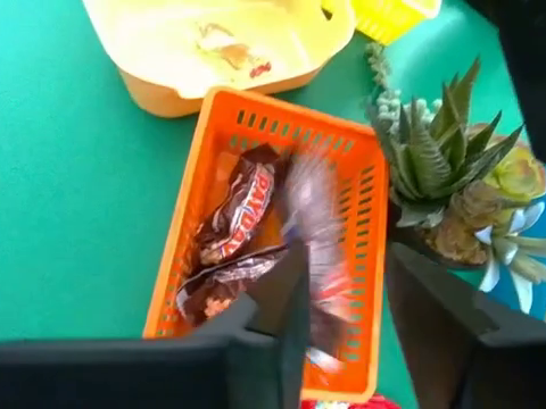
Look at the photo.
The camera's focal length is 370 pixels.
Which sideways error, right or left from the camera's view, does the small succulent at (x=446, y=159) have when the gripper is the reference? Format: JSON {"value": "right"}
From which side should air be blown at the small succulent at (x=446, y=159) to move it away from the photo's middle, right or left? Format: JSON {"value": "left"}
